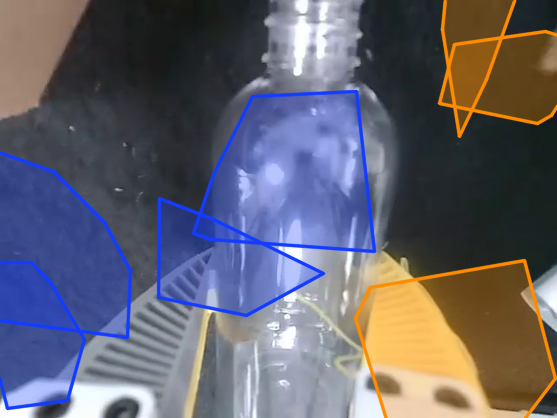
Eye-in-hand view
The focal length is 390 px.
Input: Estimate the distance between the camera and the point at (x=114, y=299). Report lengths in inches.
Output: 5.4
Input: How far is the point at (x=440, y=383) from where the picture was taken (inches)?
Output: 3.0
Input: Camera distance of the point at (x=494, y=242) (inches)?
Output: 4.8
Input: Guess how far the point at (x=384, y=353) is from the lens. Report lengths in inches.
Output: 3.4
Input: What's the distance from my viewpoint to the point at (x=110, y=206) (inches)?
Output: 4.9
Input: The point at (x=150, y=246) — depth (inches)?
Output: 5.0
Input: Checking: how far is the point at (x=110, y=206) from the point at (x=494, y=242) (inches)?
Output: 4.7
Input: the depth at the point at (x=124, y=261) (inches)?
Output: 5.1
